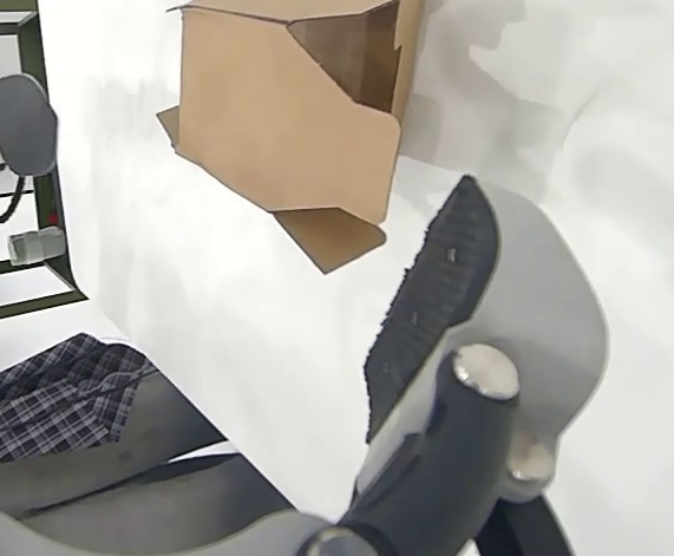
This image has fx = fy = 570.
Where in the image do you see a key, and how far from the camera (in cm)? No key in this image
Find the carton and give the pixel. x=287, y=105
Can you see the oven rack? No
Which one's nearer, point x=141, y=96 or point x=244, y=473? Point x=141, y=96
Compared with point x=492, y=444, is point x=194, y=83 farther from the camera? Yes
